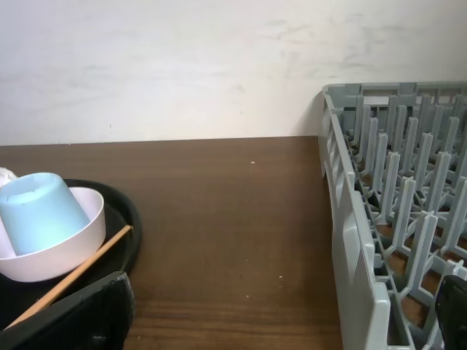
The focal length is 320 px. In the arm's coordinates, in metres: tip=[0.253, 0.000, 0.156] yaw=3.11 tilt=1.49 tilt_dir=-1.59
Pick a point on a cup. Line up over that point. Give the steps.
Cup: pixel (35, 208)
Going straight down, the gripper lands: below the image
Error right in the image ≈ -0.258 m
Error up in the image ≈ 0.194 m
Image right, in the arm's axes = (cos(yaw), sin(yaw)) = (cos(3.11), sin(3.11)) = (-1.000, 0.032)
Image up, in the arm's axes = (-sin(yaw), cos(yaw)) = (-0.032, -1.000)
Move = error right · image right + error up · image up = -0.258 · (-1.000, 0.032) + 0.194 · (-0.032, -1.000) = (0.252, -0.202) m
Target = tip + move = (0.253, 0.000) + (0.252, -0.202) = (0.505, -0.202) m
Distance to move = √(0.252² + (-0.202)²) = 0.323 m
Lined up before the move (within 0.02 m)? 0.323 ≥ 0.02, so no
